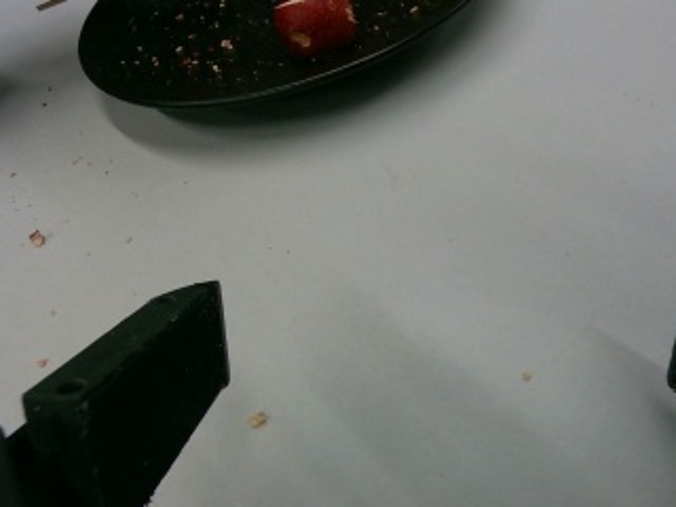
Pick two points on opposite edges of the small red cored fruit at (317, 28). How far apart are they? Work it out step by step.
Real span ≈ 3.0 cm
Edge pixels: (277, 28), (355, 28)
Span in the image = 355 - 277 = 78 px
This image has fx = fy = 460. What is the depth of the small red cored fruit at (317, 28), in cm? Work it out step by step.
Distance from the camera = focal length · real span / span in the image = 460 · 3.0 / 78 = 17.7 cm
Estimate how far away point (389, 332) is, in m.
0.125
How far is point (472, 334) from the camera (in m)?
0.120
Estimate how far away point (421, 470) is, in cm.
10.4
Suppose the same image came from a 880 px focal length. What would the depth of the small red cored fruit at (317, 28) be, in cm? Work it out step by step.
Distance from the camera = focal length · real span / span in the image = 880 · 3.0 / 78 = 33.8 cm
